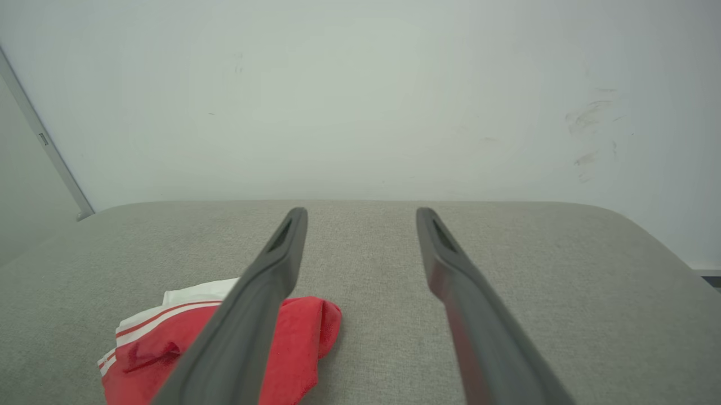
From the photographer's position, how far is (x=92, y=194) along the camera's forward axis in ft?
2.919

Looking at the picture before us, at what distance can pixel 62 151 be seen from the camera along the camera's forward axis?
2.705ft

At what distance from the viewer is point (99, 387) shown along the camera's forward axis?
0.252 metres

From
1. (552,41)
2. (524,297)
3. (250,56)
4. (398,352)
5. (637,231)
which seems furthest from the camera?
(250,56)

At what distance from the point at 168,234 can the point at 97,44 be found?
1.870ft

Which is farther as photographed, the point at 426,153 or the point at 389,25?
the point at 426,153

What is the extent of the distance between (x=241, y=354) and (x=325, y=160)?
2.119ft

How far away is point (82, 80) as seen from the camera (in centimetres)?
69.4

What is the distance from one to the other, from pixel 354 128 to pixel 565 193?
514 millimetres

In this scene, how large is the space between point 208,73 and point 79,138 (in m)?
0.525

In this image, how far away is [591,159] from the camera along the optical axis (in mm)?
584

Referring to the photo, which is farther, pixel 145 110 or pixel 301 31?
pixel 145 110

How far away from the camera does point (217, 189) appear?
31.04 inches

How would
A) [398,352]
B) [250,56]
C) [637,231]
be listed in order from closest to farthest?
[398,352] → [637,231] → [250,56]

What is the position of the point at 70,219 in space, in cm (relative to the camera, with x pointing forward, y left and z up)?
(85.6, 94.6, -6.7)

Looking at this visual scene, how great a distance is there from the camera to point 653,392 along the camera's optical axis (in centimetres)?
20.8

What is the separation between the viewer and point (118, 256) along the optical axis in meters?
0.430

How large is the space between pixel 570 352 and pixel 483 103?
477 millimetres

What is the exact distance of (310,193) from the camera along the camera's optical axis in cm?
74.2

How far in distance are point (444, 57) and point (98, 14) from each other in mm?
802

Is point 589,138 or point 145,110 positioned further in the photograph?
point 145,110

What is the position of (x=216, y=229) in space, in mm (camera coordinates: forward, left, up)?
(473, 248, -52)

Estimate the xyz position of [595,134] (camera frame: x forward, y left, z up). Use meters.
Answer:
(0.560, -0.495, 0.135)
